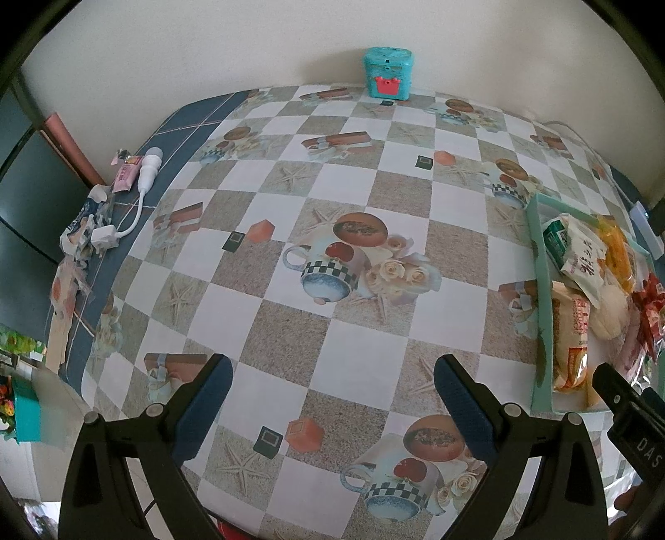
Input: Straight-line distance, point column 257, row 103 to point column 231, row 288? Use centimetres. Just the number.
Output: 40.2
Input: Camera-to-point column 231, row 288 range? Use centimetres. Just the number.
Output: 23.6
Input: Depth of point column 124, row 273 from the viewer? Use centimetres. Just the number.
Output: 27.0
